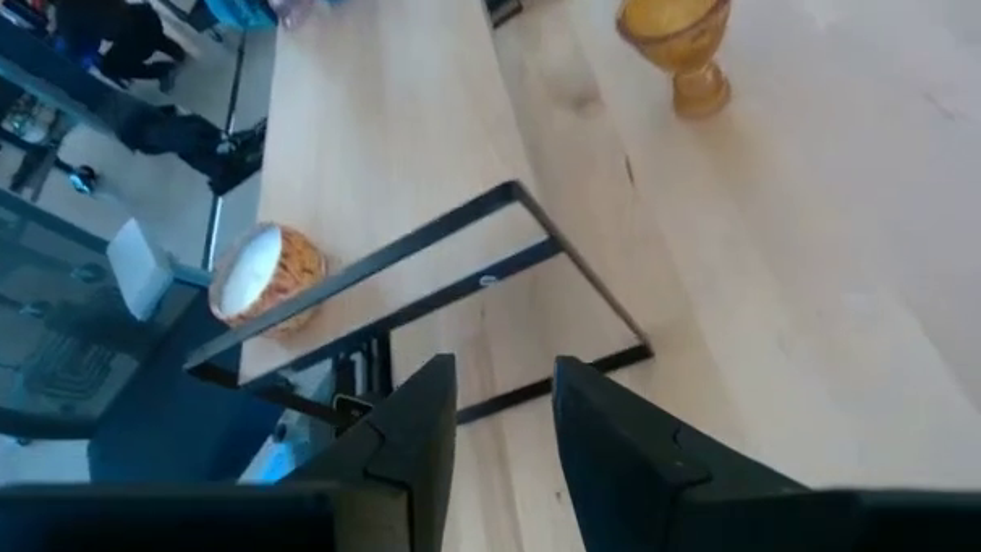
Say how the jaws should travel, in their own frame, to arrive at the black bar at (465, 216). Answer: Left 0.009 m, up 0.010 m, forward 0.107 m.
